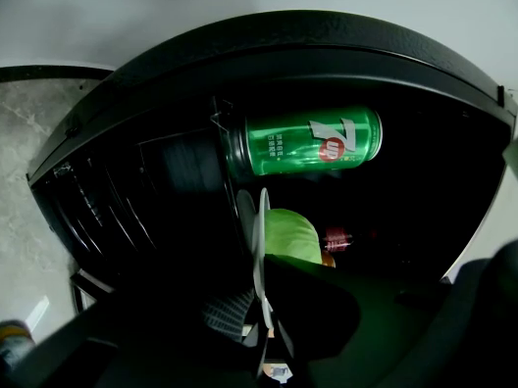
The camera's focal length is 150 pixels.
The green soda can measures 5 cm across.
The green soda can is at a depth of 10 cm.
